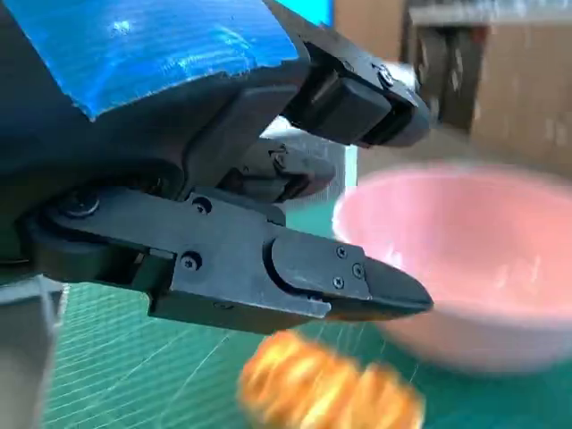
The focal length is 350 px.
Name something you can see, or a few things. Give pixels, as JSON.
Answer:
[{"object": "bowl", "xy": [465, 258]}]

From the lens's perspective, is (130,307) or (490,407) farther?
(130,307)

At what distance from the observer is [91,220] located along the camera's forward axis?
0.06 meters

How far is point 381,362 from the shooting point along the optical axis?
259mm

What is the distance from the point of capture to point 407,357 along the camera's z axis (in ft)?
0.85

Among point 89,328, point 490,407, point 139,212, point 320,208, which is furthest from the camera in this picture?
point 320,208

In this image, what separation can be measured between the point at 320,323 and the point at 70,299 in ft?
0.85

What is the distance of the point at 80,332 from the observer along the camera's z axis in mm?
316

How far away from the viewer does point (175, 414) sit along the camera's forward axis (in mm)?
240

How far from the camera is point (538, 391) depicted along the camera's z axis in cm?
22.9

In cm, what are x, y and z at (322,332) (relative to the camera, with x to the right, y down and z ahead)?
(3.1, 9.5, 28.9)

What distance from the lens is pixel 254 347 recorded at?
28.2 cm

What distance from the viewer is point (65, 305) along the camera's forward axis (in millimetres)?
352

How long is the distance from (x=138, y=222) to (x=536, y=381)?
11.13 inches

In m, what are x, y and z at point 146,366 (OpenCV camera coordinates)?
(-0.110, 0.119, 0.277)

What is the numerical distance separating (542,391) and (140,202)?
11.08 inches

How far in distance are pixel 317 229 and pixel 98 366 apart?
0.868 ft
